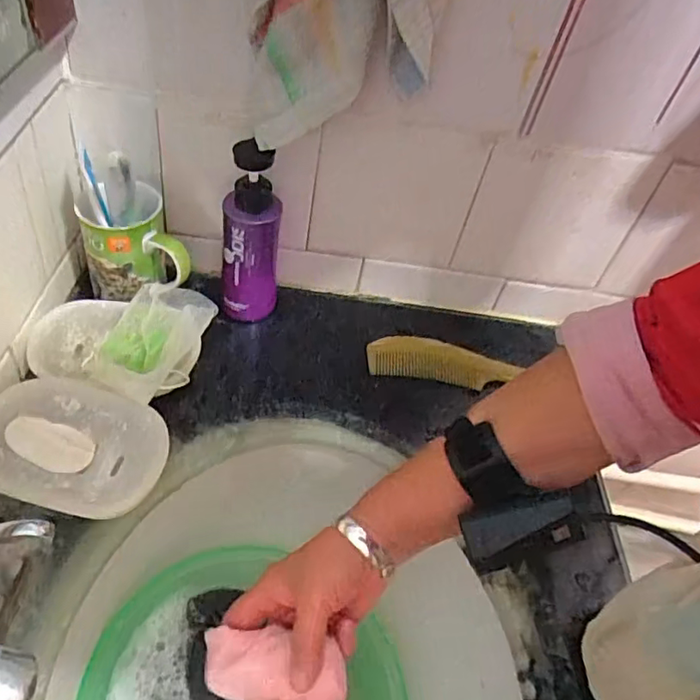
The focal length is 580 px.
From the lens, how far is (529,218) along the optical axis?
577 millimetres

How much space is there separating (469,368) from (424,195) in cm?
17.5

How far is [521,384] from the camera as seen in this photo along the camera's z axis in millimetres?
407

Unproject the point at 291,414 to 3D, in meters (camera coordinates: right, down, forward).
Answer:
(-0.056, 0.060, 0.538)

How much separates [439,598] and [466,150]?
0.38m

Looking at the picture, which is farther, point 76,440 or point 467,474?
point 76,440

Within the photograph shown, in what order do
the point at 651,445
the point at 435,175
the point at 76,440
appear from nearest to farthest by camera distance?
the point at 651,445 → the point at 76,440 → the point at 435,175

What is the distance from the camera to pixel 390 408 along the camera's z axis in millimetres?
564

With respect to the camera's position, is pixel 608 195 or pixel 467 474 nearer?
pixel 467 474

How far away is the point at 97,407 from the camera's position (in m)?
0.46

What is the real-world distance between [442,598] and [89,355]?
1.223 feet

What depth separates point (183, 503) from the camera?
1.809 feet

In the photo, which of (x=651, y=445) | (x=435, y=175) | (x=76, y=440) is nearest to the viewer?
(x=651, y=445)

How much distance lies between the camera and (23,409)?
446 mm

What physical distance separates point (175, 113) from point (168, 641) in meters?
0.46

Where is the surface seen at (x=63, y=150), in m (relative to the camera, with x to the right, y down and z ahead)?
(-0.279, -0.194, 0.525)

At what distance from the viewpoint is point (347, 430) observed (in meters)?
0.54

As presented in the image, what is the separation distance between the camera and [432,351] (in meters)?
0.60

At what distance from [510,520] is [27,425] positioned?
0.36m

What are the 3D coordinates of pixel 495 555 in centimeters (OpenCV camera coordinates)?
(8.5, 12.4, 37.2)

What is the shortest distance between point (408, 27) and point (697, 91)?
9.39 inches

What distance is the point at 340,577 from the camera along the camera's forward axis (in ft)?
1.30

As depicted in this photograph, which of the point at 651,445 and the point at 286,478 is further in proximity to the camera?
the point at 286,478
